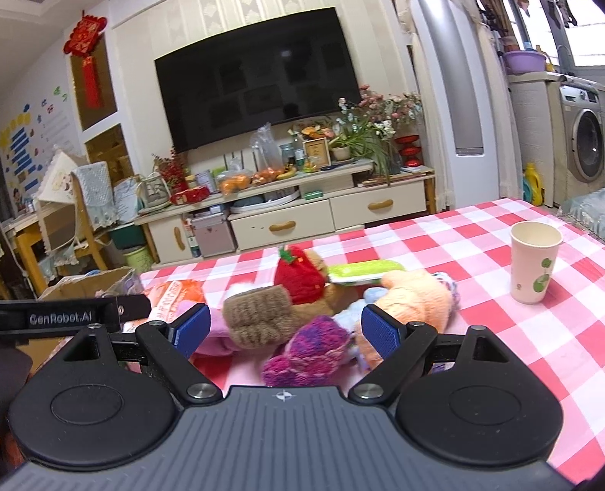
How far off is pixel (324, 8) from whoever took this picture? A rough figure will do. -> 119 cm
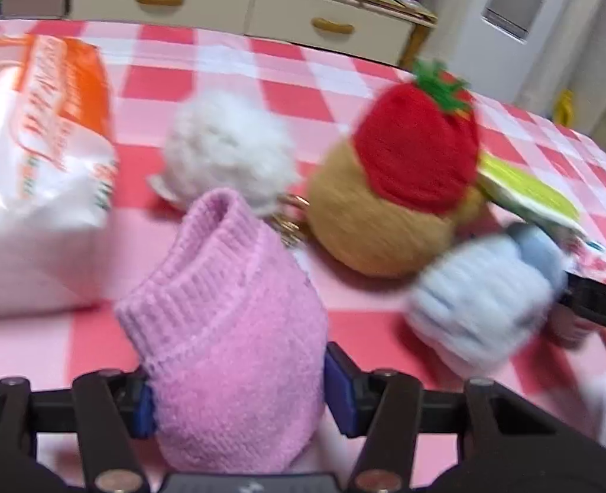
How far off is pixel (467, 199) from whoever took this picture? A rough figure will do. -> 19 cm
